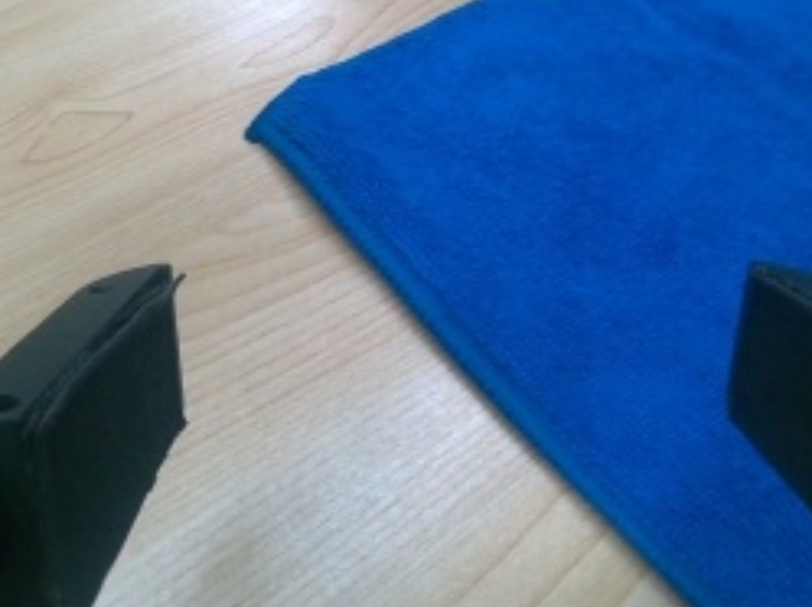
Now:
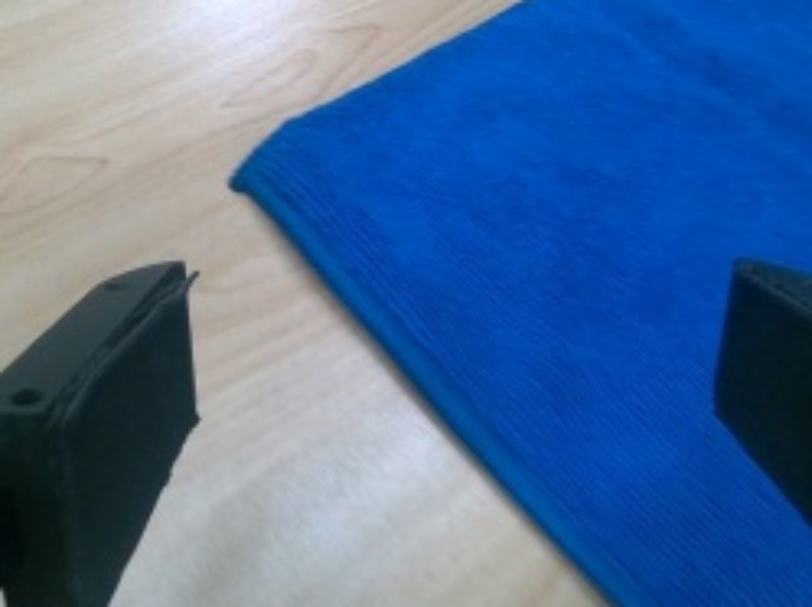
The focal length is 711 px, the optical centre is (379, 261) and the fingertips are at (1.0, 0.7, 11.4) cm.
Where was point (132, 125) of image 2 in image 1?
[156, 83]
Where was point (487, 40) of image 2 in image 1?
[499, 6]
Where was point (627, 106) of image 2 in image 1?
[637, 67]
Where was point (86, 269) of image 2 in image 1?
[108, 211]
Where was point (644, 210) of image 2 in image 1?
[650, 164]
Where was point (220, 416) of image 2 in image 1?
[232, 346]
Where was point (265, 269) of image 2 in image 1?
[279, 213]
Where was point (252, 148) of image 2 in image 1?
[268, 101]
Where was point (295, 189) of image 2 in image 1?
[307, 136]
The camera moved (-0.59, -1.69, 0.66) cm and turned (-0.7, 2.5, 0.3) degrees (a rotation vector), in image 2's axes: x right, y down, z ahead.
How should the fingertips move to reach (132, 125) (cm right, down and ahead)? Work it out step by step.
In image 1: (156, 83)
Lens distortion: small
With the camera's turn undone = (156, 83) rotated by (0.7, -2.5, -0.3) degrees = (120, 72)
Parallax in y = 72 − 125 = -53 px
Pixels from centre = 72 − 261 = -189 px
Depth = (focal length × move down − pixels from centre × move ahead) / parallax = (711 × (-1.69) − (-189) × 0.66) / (-53) = (-1201.59 − (-124.74)) / (-53) = -1076.85 / (-53) = 20.3 cm
Right of the camera = (x − centre x) × depth / focal length = (132 − 379) × 20.3 / 711 = -7.1 cm
Down from the camera = (y − centre y) × depth / focal length = (125 − 261) × 20.3 / 711 = -3.9 cm
From the fingertips = (right, down, depth) − fingertips = (-7.1, -3.9, 20.3) − (1.0, 0.7, 11.4) = (-8.1, -4.6, 8.9) cm
Between the fingers? no
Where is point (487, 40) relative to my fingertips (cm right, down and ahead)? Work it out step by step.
In image 1: (499, 6)
Lens distortion: small
With the camera's turn undone = (499, 6) rotated by (0.7, -2.5, -0.3) degrees = (466, -3)
Parallax in y = -3 − 40 = -43 px
Pixels from centre = -3 − 261 = -264 px
Depth = (focal length × move down − pixels from centre × move ahead) / parallax = (711 × (-1.69) − (-264) × 0.66) / (-43) = (-1201.59 − (-174.24)) / (-43) = -1027.35 / (-43) = 23.9 cm
Right of the camera = (x − centre x) × depth / focal length = (487 − 379) × 23.9 / 711 = 3.6 cm
Down from the camera = (y − centre y) × depth / focal length = (40 − 261) × 23.9 / 711 = -7.4 cm
From the fingertips = (right, down, depth) − fingertips = (3.6, -7.4, 23.9) − (1.0, 0.7, 11.4) = (2.6, -8.1, 12.5) cm
Between the fingers? no
